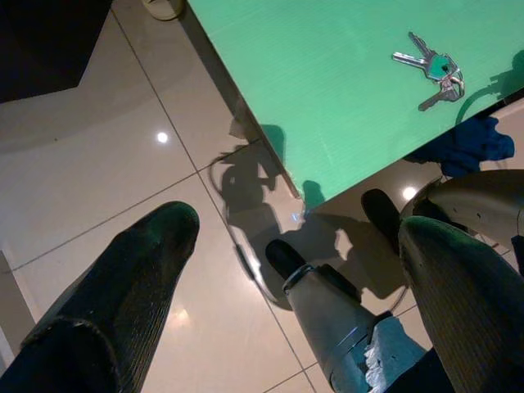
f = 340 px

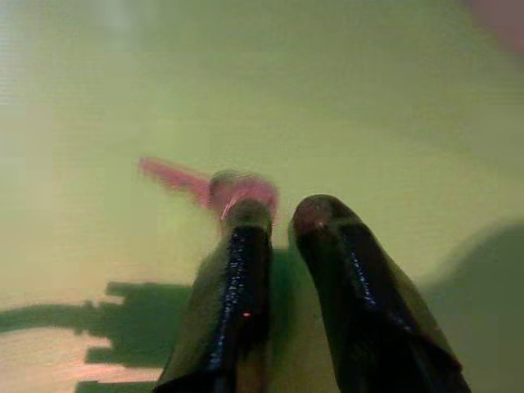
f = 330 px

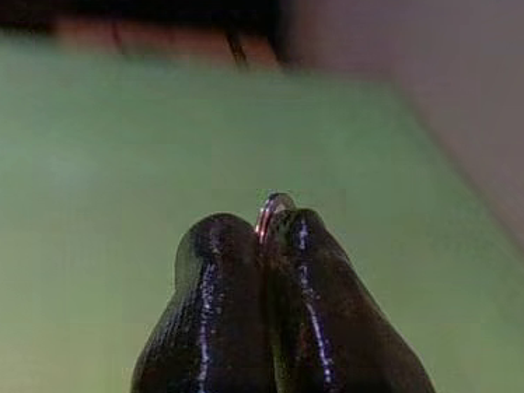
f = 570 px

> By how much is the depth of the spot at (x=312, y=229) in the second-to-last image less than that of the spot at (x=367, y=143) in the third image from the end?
0.183m
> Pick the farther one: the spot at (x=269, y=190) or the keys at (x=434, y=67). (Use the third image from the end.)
the spot at (x=269, y=190)
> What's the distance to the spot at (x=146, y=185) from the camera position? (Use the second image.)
0.118m
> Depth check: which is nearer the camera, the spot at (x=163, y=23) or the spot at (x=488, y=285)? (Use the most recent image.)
the spot at (x=488, y=285)
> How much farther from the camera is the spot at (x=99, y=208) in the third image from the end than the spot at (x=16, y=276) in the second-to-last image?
0.663m
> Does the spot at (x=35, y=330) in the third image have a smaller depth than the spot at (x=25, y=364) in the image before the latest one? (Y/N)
N
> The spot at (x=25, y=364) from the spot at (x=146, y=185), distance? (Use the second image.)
0.061m
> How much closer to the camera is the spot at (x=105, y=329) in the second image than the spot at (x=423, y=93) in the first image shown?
0.180m
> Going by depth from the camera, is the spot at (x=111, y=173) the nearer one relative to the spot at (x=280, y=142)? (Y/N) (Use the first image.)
N
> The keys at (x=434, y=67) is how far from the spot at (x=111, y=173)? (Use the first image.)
0.700m
